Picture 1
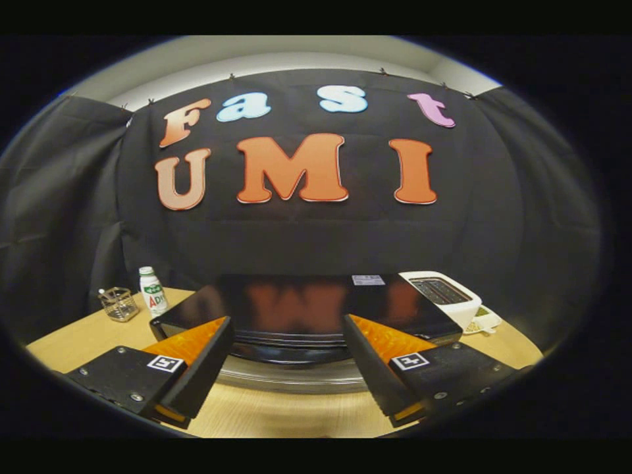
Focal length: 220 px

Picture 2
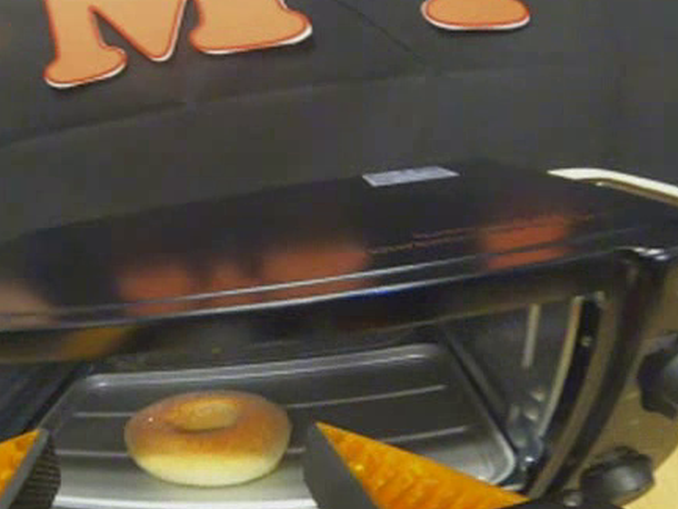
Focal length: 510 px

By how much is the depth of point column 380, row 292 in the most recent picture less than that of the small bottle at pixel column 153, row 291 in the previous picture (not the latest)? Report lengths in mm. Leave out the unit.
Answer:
248
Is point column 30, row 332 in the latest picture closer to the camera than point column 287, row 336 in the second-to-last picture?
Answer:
Yes.
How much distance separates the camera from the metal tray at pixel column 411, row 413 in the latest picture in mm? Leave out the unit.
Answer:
246
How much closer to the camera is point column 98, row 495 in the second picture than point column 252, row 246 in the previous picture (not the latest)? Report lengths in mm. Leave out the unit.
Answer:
600
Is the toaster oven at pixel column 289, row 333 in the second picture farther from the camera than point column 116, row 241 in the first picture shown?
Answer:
No.
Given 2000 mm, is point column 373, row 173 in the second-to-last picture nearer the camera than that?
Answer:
Yes.
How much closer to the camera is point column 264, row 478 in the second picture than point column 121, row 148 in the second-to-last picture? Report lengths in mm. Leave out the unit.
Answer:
481
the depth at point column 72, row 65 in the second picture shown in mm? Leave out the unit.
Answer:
640
